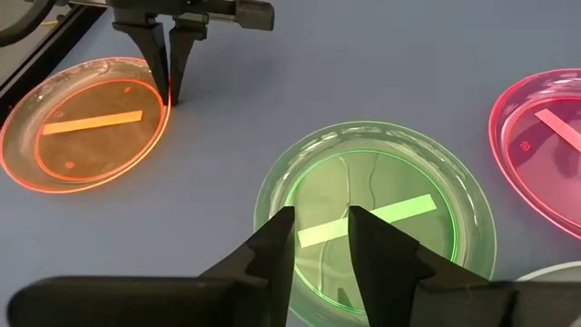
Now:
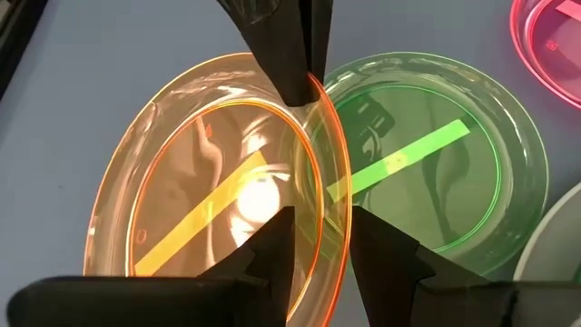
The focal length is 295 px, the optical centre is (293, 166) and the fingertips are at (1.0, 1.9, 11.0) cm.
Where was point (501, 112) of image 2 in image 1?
[464, 195]
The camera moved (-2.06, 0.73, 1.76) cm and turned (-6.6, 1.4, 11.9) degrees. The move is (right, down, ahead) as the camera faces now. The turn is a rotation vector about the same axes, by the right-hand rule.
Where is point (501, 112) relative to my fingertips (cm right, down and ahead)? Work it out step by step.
In image 1: (464, 195)
Lens distortion: small
With the camera's turn undone = (464, 195) rotated by (6.6, -1.4, -11.9) degrees = (454, 126)
Disparity in x = 454 − 501 = -47 px
Pixels from centre = 454 − 293 = 161 px
Depth = (focal length × move right − pixels from centre × move ahead) ÷ disparity = (295 × (-2.06) − 161 × 1.76) ÷ (-47) = (-607.7 − 283.36) ÷ (-47) = -891.06 ÷ (-47) = 19.0 cm
Right of the camera ≈ 13.6 cm
Down from the camera ≈ -3.5 cm
From the fingertips = (right, down, depth) − fingertips = (13.6, -3.5, 19.0) − (1.0, 1.9, 11.0) = (12.6, -5.4, 8.0) cm
Is that point where the fingertips would close? no
